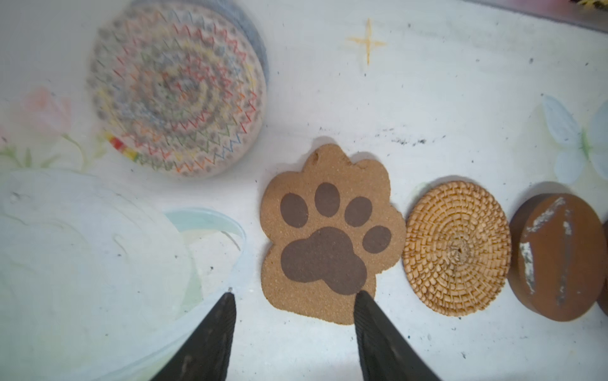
Prompt: Is the grey-white woven coaster seen at (178, 89) positioned to the left or right of the gripper in this frame?
Response: Left.

Prompt: How far forward of the tool tip is the grey-white woven coaster seen at (178, 89), along the tool axis?
Response: 9.1 cm.

Prompt: In the camera's picture, would you move the gripper up or down to point at the grey-white woven coaster seen at (178, 89)?
Response: Up.

